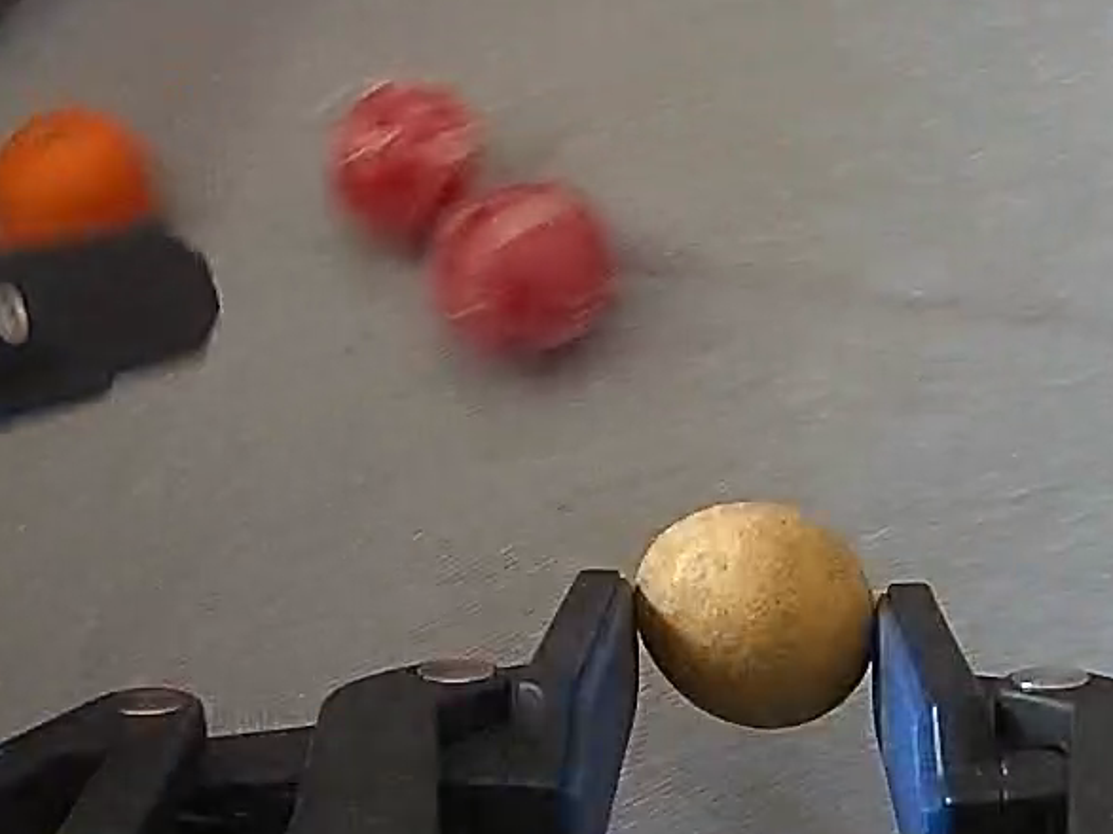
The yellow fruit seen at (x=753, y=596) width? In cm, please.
2.2 cm

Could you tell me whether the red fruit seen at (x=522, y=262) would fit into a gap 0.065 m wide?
Yes

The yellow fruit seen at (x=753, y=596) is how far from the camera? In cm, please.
13.1 cm

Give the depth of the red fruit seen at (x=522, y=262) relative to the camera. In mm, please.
249 mm

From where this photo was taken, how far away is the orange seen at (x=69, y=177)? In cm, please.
27.8 cm

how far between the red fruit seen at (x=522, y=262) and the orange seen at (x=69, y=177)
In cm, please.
11.0 cm

